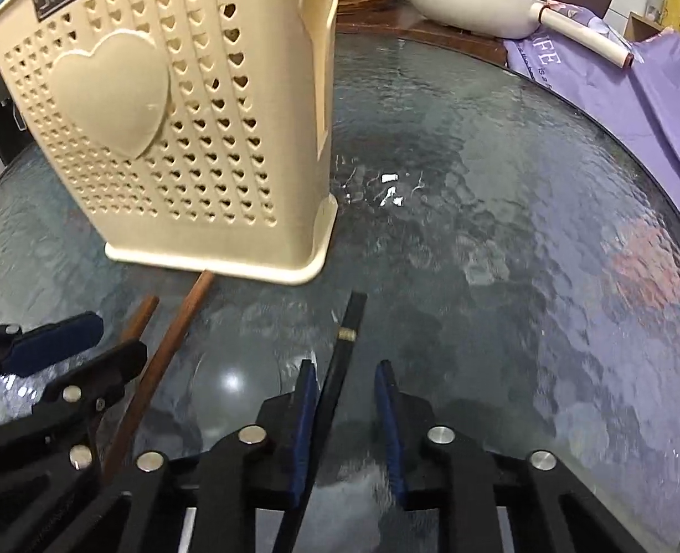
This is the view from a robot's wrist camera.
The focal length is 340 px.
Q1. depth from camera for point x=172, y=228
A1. 0.14 metres

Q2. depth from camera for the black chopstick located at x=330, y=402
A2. 0.12 metres

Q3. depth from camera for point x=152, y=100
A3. 0.08 metres

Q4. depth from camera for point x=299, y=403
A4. 0.09 metres

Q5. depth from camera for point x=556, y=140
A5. 0.25 metres

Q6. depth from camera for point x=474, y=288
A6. 0.16 metres

